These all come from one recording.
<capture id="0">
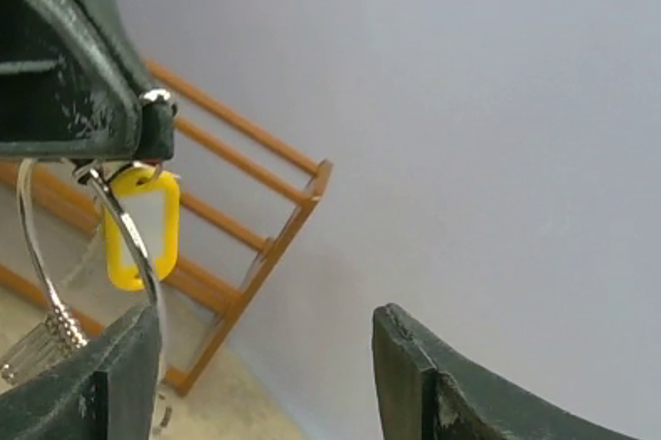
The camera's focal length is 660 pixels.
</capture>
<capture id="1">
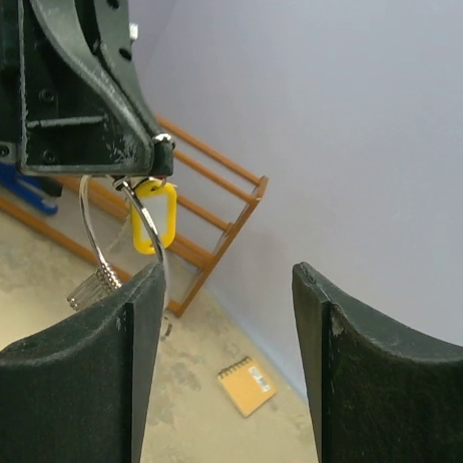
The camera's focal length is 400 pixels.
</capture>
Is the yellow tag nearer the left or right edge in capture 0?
left
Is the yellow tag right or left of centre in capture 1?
left
